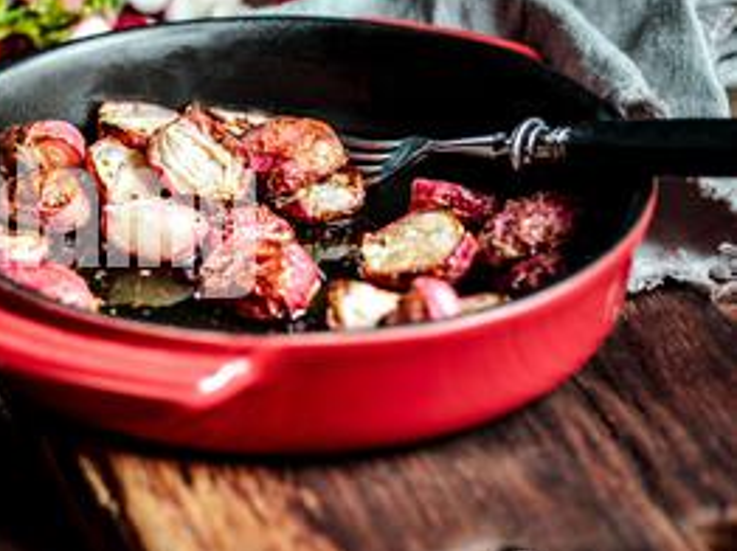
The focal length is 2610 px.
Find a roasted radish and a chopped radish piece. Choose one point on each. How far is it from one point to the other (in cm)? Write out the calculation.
Roasted radish: pixel (417, 248), depth ≈ 87.2 cm
Chopped radish piece: pixel (156, 231), depth ≈ 88.2 cm
Difference across the image ≈ 8.8 cm
Depth difference = 88.2 − 87.2 = 1.0 cm
Total distance = √(difference across the image² + depth difference²) = √(8.8² + 1.0²) = 8.9 cm
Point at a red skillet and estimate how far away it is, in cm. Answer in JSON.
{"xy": [265, 361], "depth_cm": 78.7}
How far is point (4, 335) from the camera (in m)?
0.805
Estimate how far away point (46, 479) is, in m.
0.872
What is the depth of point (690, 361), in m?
0.886
